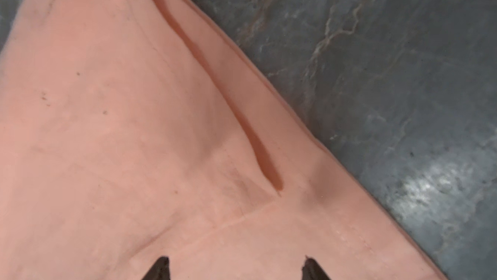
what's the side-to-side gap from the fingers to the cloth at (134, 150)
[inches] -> left by 2.2
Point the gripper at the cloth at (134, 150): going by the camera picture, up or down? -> up
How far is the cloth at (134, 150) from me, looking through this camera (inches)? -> 5.5
